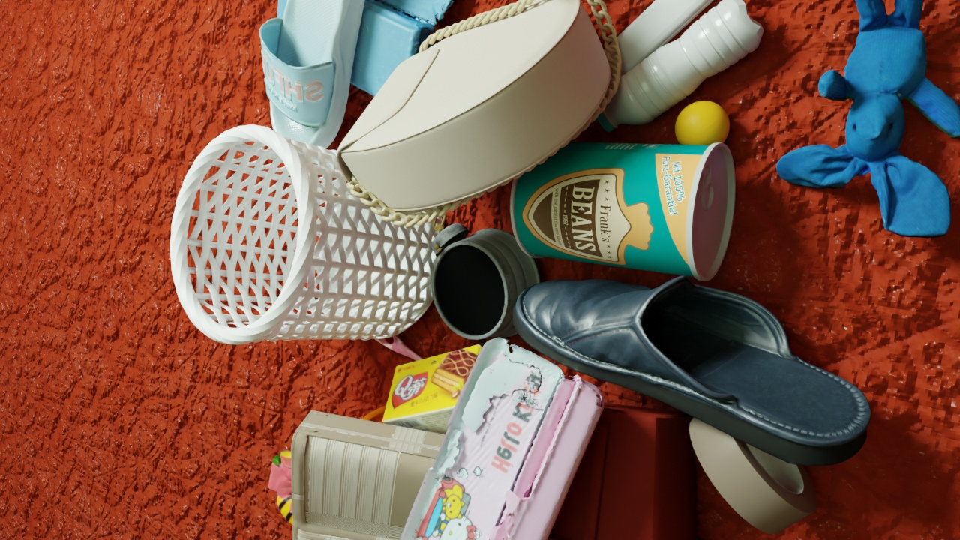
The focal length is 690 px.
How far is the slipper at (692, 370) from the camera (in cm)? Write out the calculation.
Opposite edges: (523, 291), (865, 439)
True size across the line of sight: about 26.8 cm
Apparent size = sqrt((865 - 523)^2 + (439 - 291)^2) = 373 px
Depth = focal length * true size / apparent size = 690 * 26.8 / 373 = 49.6 cm
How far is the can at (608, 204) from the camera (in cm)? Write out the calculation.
Opposite edges: (511, 208), (734, 208)
True size across the line of sight: about 17.4 cm
Apparent size = 734 - 511 = 223 px
Depth = focal length * true size / apparent size = 690 * 17.4 / 223 = 53.8 cm
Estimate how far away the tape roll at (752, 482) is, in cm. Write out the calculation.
Opposite edges: (693, 448), (816, 506)
True size across the line of sight: about 9.6 cm
Apparent size = sqrt((816 - 693)^2 + (506 - 448)^2) = 136 px
Depth = focal length * true size / apparent size = 690 * 9.6 / 136 = 48.7 cm
